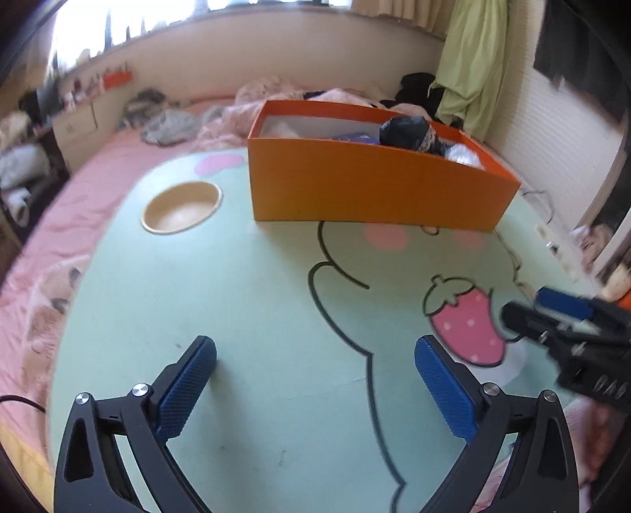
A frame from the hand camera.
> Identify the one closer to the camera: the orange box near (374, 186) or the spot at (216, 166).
The orange box near (374, 186) is in front.
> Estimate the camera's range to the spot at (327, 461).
Depth: 7.8 cm.
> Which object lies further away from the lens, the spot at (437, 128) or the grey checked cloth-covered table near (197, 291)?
I don't see any grey checked cloth-covered table in this image.
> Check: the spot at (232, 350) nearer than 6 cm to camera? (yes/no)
no
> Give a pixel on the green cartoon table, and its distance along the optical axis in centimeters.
(245, 323), 11.7 cm
